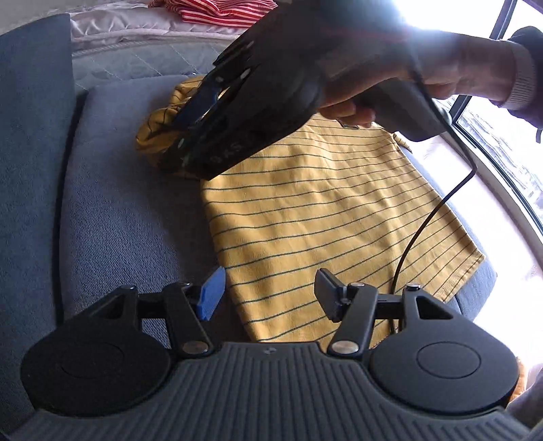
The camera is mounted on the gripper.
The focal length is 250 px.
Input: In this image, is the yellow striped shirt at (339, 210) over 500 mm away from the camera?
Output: No.
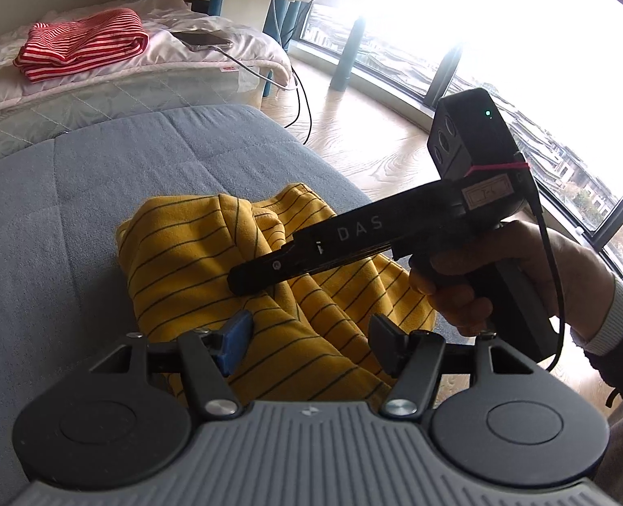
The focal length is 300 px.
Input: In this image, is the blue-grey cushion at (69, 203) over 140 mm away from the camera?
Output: Yes.
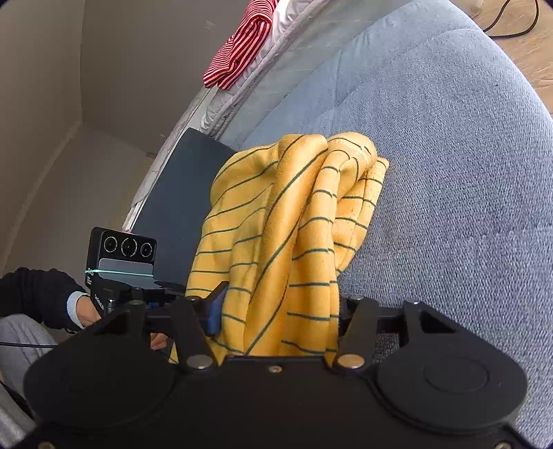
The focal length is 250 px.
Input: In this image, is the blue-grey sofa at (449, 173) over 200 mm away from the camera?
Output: No.
